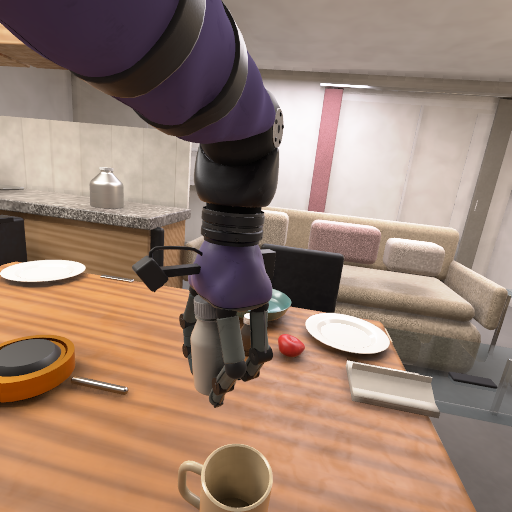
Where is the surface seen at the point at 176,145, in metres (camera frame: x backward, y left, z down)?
(-2.162, 0.559, -0.778)

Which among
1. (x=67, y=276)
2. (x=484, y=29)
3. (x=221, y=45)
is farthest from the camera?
(x=484, y=29)

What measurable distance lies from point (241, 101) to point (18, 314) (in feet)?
3.109

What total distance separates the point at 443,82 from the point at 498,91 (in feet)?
2.142

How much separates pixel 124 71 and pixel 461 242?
4975 millimetres

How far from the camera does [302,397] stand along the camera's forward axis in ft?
2.077

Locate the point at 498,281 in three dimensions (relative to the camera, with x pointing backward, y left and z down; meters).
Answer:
(-3.994, -3.153, 0.332)

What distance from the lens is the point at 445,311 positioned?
2.065 m

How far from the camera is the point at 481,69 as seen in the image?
346.5 cm

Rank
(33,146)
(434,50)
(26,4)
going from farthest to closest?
(434,50), (33,146), (26,4)

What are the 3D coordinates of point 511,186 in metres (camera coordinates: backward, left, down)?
(-3.988, -3.317, -0.902)

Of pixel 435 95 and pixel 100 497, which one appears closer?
pixel 100 497

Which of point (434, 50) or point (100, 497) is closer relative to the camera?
point (100, 497)

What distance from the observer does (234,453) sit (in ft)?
1.312

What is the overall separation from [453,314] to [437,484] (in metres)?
1.901

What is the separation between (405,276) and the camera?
8.439ft

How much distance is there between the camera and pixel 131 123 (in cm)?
466.5

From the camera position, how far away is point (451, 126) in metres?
3.951

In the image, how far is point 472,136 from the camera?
3928 mm

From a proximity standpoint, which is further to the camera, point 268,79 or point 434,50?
point 268,79

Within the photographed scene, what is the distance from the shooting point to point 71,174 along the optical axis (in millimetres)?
2353

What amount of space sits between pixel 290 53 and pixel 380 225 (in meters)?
2.398

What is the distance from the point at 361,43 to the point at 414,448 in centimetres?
370.7
